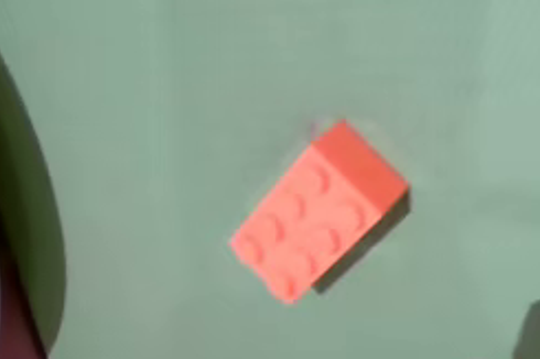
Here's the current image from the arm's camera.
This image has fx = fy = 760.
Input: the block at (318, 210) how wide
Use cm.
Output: 1.7
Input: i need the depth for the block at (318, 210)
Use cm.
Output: 13.7
